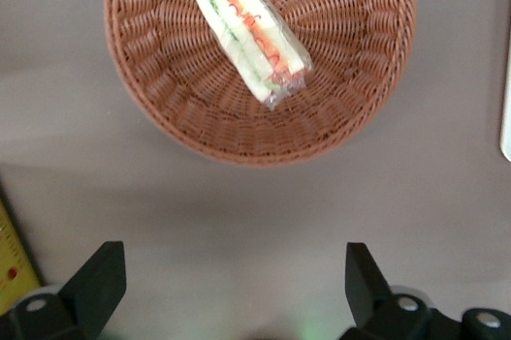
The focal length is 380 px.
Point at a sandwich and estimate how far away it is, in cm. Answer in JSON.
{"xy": [249, 28], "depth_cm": 31.5}
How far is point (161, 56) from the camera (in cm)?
40.6
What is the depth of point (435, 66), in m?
0.423
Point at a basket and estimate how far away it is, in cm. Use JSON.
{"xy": [341, 103], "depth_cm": 40.8}
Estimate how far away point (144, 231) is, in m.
0.519
